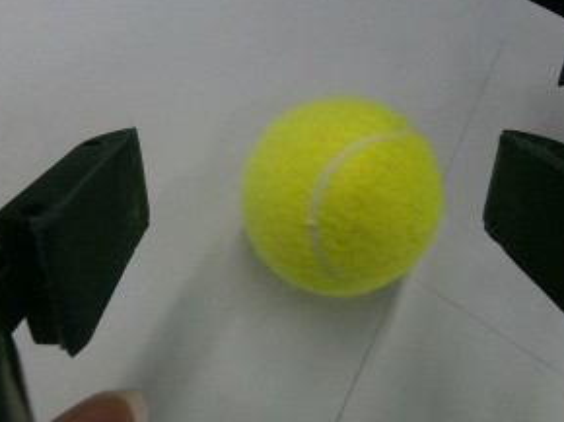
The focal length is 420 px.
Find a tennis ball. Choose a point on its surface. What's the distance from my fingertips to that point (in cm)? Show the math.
Where the fingertips would meet: pixel (308, 170), depth: about 10.8 cm
Tennis ball: pixel (343, 183), depth: about 11.5 cm
Ahead = object depth - fingertip depth = 11.5 - 10.8 = 0.7 cm
Right of the fingertips: about 1.0 cm
Down from the fingertips: about 0.3 cm
Straight-line distance = sqrt(ahead^2 + right^2 + down^2) = sqrt(0.7^2 + 1.0^2 + 0.3^2) = 1.3 cm
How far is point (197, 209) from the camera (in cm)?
16.8
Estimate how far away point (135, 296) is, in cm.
14.7
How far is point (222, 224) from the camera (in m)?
0.167
